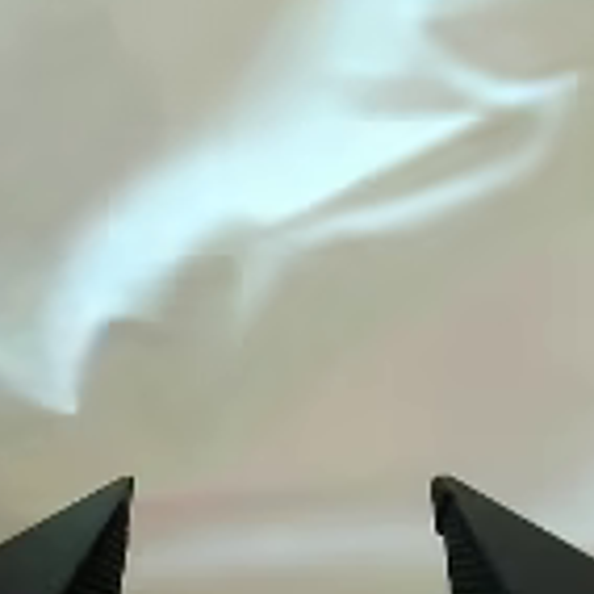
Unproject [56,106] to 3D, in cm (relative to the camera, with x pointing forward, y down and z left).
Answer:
(30.7, -5.8, 7.3)

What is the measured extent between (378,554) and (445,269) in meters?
0.09

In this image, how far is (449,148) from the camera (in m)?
0.31

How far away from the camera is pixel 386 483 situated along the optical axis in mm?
321

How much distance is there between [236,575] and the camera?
0.32 meters

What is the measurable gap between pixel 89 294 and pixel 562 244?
14.8cm

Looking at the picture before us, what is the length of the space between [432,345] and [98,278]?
10.7 cm

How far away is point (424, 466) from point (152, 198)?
12.1cm

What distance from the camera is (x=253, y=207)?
312 mm

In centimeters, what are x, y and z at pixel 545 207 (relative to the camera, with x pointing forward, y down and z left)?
(31.7, -2.8, -7.8)

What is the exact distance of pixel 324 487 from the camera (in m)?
0.32

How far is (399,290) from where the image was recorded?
316 mm

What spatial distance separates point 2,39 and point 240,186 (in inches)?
3.30

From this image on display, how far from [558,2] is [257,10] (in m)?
0.09

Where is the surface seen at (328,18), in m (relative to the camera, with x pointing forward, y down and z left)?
(0.310, -0.085, -0.010)

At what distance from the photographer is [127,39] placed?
308 mm

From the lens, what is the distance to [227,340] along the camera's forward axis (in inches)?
12.37

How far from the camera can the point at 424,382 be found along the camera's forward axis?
0.32 m
